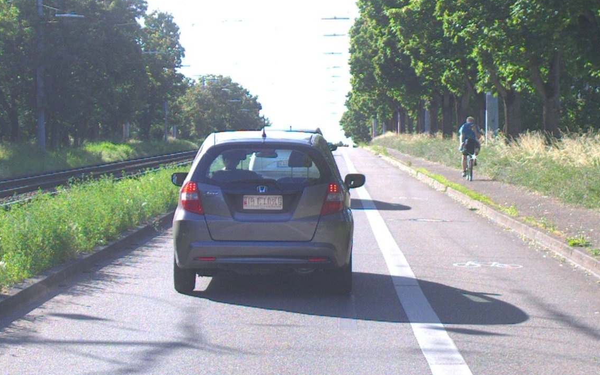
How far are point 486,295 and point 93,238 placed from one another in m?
5.02

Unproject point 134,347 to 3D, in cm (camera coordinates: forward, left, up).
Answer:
(1280, 117, -112)

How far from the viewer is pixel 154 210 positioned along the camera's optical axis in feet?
86.6

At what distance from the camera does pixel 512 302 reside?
1654 centimetres

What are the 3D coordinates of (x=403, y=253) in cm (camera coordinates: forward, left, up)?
(2245, -128, -82)

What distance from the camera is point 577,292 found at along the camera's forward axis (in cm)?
1784

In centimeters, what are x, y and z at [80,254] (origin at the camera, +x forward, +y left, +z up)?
(1882, 228, -69)

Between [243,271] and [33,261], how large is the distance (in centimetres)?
233

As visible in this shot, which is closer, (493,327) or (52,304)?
(493,327)

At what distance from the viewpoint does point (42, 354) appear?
12335 mm

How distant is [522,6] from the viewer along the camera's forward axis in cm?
4710

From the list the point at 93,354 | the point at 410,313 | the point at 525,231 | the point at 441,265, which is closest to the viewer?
the point at 93,354

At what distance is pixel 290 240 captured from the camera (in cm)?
1578

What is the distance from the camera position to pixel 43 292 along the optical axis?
1573 cm

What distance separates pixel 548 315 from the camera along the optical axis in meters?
15.4

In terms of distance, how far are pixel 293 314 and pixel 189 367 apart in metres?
3.57

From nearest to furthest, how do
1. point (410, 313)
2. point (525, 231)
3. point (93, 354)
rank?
point (93, 354)
point (410, 313)
point (525, 231)

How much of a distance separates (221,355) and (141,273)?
690 centimetres

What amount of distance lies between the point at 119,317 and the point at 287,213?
1.89 m

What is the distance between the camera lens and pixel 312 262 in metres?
15.8

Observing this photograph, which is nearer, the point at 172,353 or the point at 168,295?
the point at 172,353

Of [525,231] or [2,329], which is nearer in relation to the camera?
[2,329]

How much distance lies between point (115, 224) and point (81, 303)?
6062mm
